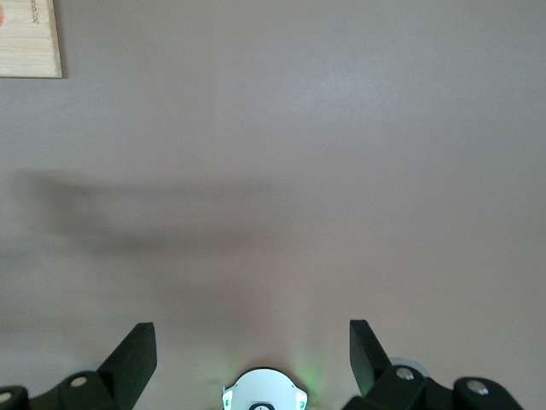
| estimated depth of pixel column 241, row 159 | 24.5 inches. |
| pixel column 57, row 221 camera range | 26.0 inches. |
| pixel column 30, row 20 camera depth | 22.3 inches. |
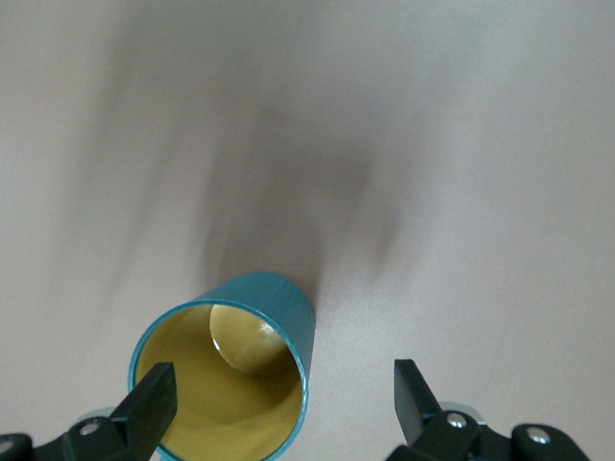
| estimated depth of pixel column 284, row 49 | 9.8 inches. |
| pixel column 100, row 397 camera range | 10.6 inches. |
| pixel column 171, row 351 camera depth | 7.6 inches. |
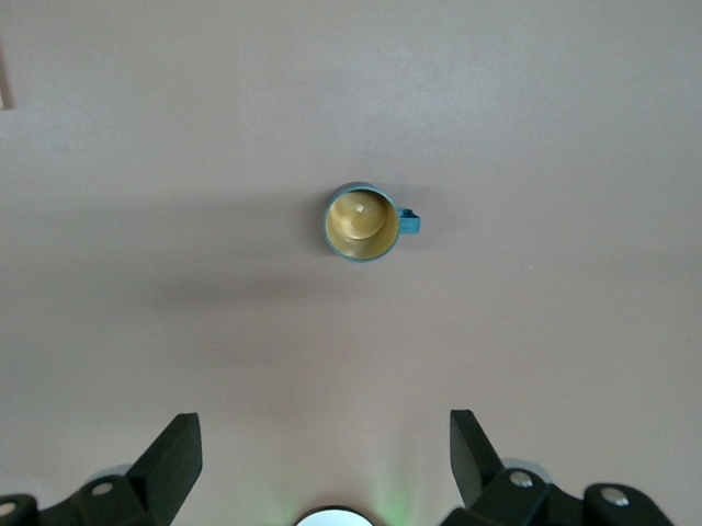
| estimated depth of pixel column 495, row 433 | 25.1 inches. |
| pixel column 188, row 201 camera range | 20.9 inches. |
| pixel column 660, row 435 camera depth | 25.4 inches. |
